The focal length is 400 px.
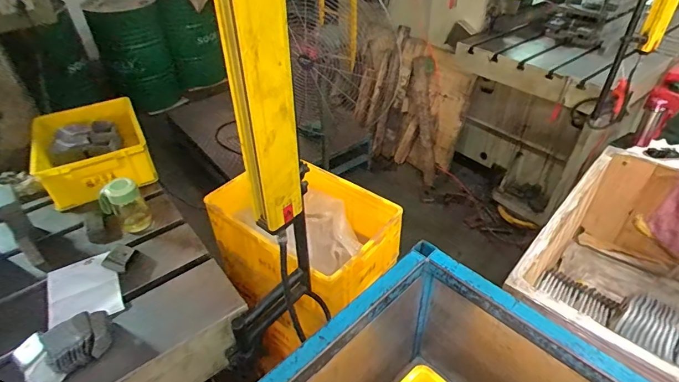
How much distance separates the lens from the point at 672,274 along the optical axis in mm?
2060

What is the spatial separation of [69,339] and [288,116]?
0.559 m

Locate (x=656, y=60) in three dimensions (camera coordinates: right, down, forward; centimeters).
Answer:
(161.3, -66.8, 204.5)

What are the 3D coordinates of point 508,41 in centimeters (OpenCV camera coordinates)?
(98.3, -87.4, 234.0)

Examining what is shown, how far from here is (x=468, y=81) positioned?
8.669ft

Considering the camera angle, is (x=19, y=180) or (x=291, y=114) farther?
(x=19, y=180)

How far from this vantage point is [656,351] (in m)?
1.425

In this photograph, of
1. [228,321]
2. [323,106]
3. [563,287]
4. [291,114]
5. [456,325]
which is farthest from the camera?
[323,106]

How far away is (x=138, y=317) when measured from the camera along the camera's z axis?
0.803 m

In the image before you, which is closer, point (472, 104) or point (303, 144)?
point (303, 144)

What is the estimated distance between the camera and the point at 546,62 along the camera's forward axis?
7.508 feet

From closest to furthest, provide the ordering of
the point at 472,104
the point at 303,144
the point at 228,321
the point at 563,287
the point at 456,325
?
the point at 228,321
the point at 456,325
the point at 563,287
the point at 303,144
the point at 472,104

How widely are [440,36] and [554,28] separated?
0.665m

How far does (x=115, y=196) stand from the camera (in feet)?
3.015

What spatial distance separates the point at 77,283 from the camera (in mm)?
871

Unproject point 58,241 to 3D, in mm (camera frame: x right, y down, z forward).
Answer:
(-697, 126, 997)

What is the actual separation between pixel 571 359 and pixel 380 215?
2.113 ft

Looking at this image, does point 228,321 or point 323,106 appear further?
point 323,106

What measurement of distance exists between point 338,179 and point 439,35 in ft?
5.959

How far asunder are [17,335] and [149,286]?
0.765 feet

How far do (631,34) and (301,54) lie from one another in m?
1.280

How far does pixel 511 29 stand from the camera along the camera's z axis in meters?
2.483

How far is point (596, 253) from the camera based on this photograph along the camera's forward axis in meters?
2.261
